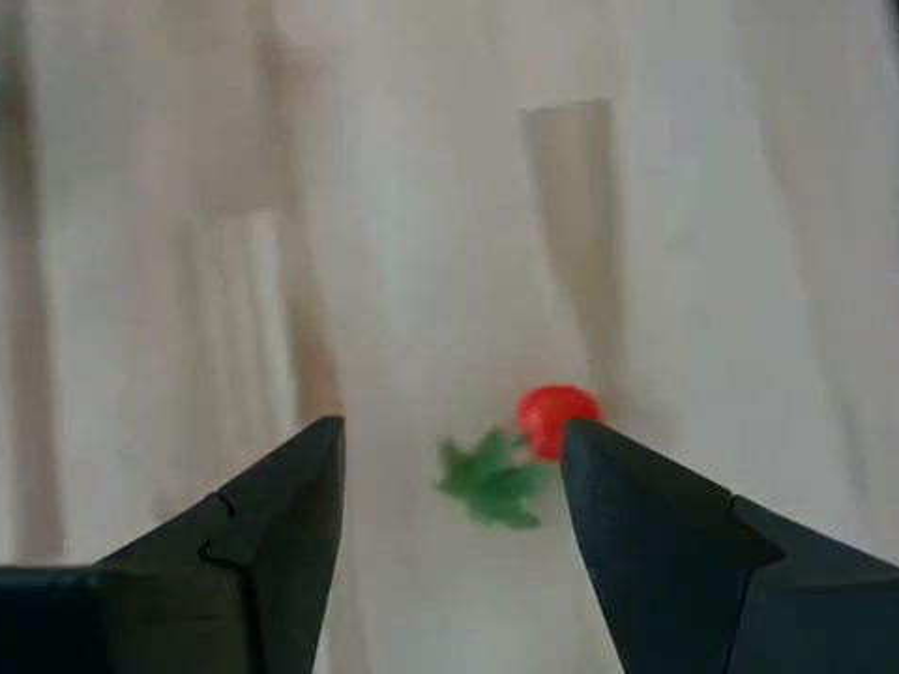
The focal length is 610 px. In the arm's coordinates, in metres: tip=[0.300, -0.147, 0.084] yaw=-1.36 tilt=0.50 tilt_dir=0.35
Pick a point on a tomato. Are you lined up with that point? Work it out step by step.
Tomato: pixel (559, 403)
Going straight down, the gripper lands at: (465, 442)
Gap right in the picture ≈ 0.031 m
Gap up in the picture ≈ 0.012 m
Picture right, in the arm's axes = (cos(yaw), sin(yaw)) = (cos(-1.36), sin(-1.36)) = (0.209, -0.978)
Picture up, in the arm's axes = (-sin(yaw), cos(yaw)) = (0.978, 0.209)
Move = gap right × picture right + gap up × picture up = 0.031 × (0.209, -0.978) + 0.012 × (0.978, 0.209) = (0.018, -0.028) m
Target = tip + move = (0.300, -0.147) + (0.018, -0.028) = (0.318, -0.175) m
Distance to move = √(0.018² + (-0.028)²) = 0.033 m
Lined up (within 0.02 m)? 0.033 ≥ 0.02, so no
